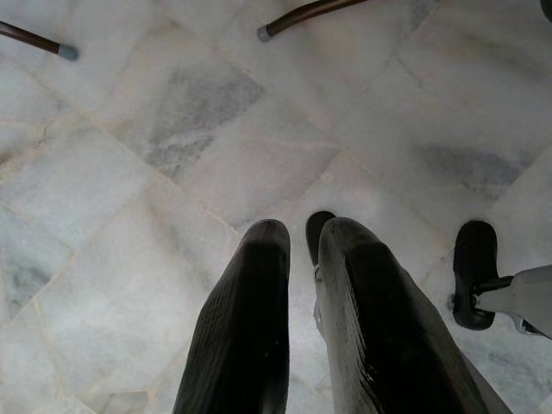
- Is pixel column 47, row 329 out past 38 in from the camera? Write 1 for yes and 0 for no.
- 0
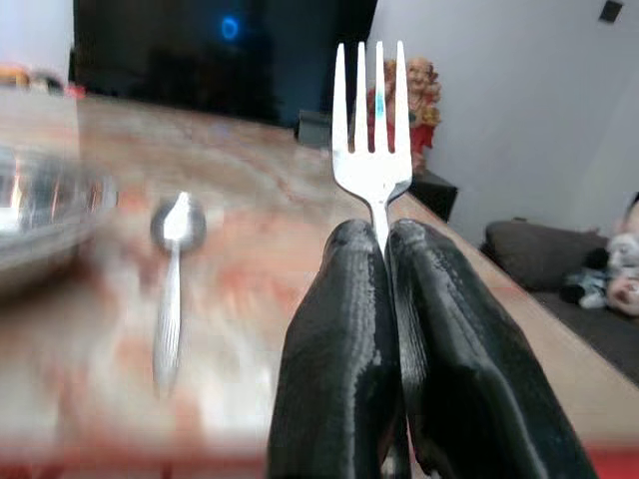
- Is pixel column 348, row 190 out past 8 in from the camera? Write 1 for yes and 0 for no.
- 0
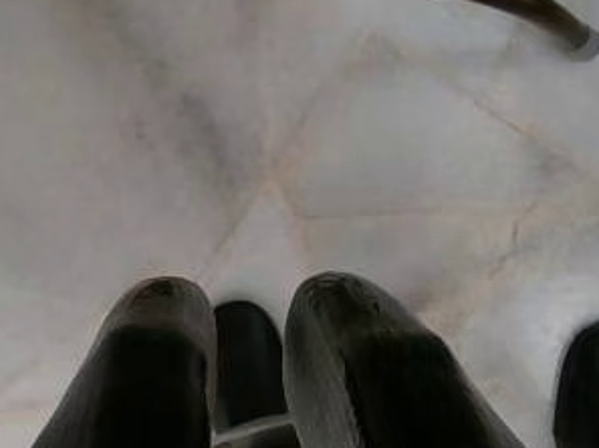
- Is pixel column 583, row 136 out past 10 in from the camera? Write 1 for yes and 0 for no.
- 1
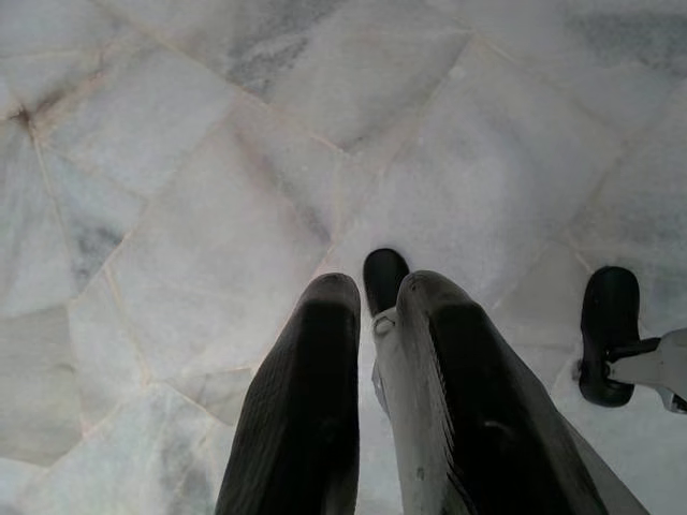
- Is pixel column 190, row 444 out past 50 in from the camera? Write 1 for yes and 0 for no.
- 0
